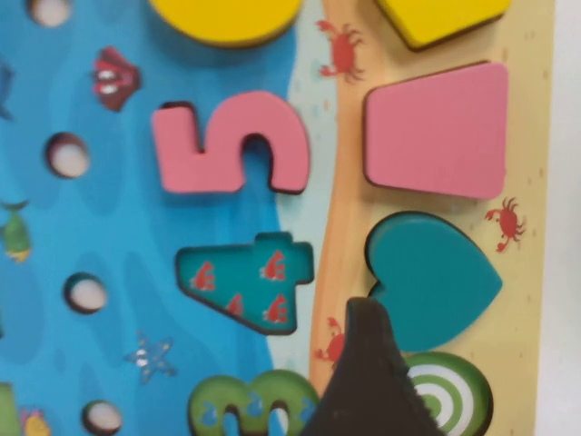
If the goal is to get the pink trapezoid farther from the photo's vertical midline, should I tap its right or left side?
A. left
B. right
A.
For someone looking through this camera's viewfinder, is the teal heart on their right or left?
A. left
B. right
B.
